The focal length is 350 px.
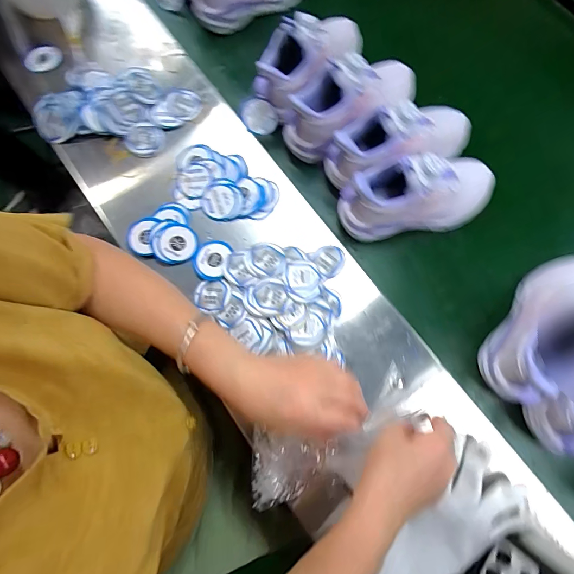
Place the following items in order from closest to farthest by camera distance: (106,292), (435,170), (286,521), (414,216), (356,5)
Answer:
(106,292), (435,170), (414,216), (286,521), (356,5)

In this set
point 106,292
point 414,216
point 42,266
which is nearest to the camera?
point 42,266

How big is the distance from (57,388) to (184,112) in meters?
0.404

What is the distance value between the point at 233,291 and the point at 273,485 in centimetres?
22.0

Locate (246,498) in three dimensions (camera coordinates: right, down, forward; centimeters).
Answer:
(-5.8, 31.1, 51.6)

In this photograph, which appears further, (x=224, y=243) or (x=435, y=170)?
(x=224, y=243)

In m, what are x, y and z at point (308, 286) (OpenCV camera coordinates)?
(0.028, -0.001, 0.434)

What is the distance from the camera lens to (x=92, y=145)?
500 mm

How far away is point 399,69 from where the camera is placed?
497 millimetres

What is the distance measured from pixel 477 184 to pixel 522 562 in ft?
1.395

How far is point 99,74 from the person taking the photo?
1.652ft

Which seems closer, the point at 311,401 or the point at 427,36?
the point at 311,401

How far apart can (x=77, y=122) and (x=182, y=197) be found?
17.7 centimetres

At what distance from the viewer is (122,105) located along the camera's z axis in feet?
1.578

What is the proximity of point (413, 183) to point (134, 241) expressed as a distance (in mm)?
353

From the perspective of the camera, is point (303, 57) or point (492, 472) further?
point (303, 57)

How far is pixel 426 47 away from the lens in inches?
28.22

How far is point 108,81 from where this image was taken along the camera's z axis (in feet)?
1.615

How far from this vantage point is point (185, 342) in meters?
0.345

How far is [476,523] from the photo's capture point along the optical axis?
35.2cm

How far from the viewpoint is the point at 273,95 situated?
47.7 centimetres

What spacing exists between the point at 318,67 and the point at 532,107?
313 mm

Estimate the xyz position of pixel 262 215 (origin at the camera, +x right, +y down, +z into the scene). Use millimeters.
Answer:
(-32, -96, 468)
